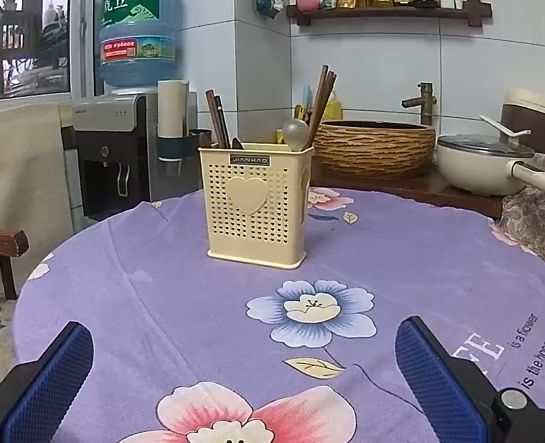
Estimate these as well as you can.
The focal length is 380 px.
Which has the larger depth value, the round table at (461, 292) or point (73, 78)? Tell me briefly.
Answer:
Point (73, 78), by depth.
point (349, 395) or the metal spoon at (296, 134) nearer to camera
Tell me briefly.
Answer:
Point (349, 395), it seems.
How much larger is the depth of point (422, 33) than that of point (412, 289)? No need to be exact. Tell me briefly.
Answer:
Looks like 75 cm.
